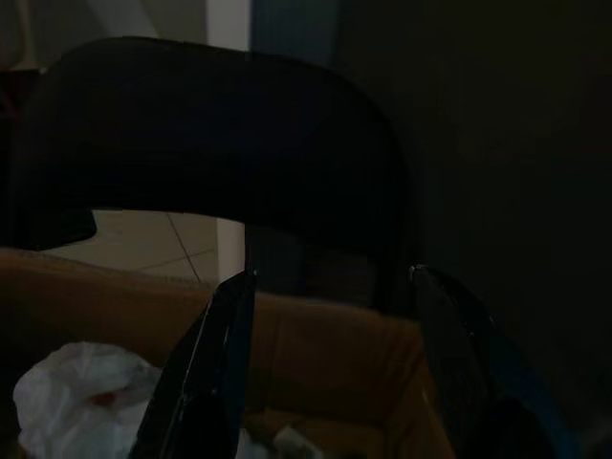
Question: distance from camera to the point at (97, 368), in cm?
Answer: 29.8 centimeters

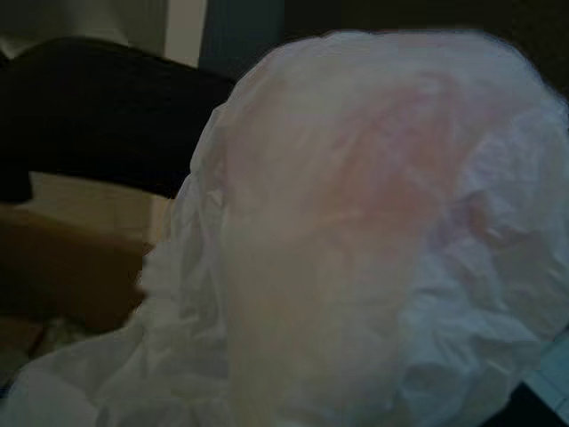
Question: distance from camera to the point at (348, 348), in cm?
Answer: 7.6 centimeters

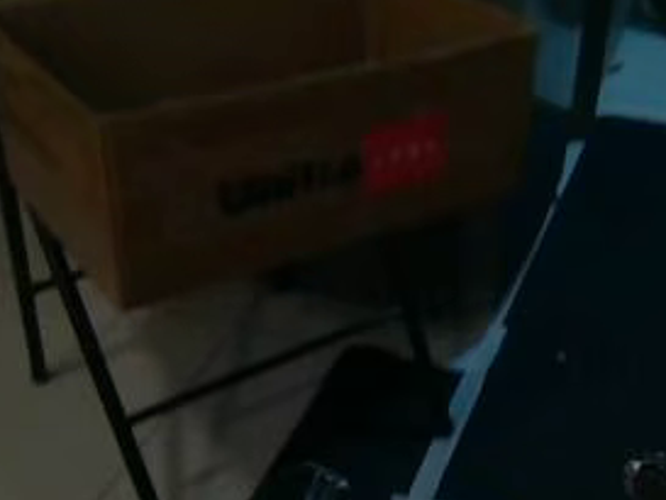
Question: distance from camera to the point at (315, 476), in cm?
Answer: 9.6 centimeters

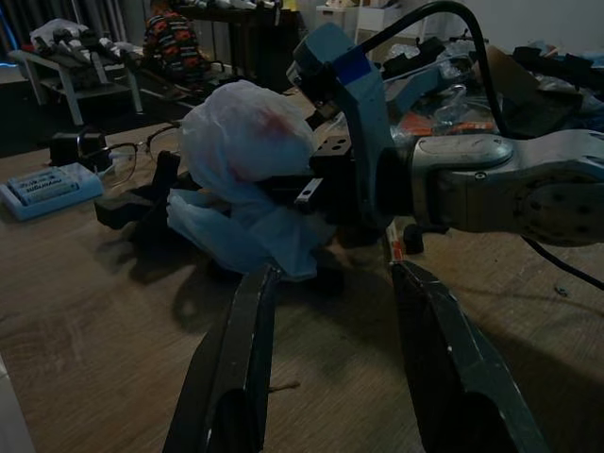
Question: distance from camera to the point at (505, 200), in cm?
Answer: 22.0 centimeters

